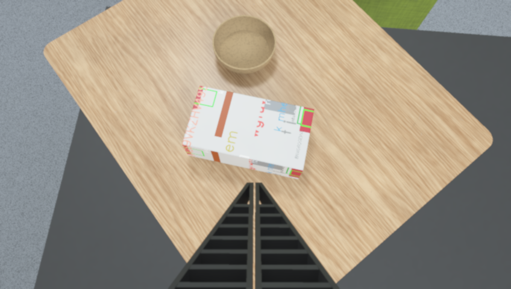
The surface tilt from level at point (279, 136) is 0 deg.
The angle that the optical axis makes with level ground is 71 deg.
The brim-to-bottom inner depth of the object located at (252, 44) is 1.9 cm.
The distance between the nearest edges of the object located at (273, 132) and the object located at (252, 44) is 3.8 cm.
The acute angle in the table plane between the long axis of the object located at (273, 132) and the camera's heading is 80 deg.
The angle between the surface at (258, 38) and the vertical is 89 deg.
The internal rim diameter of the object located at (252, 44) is 7.2 cm.
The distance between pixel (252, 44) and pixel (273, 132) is 13.7 cm.
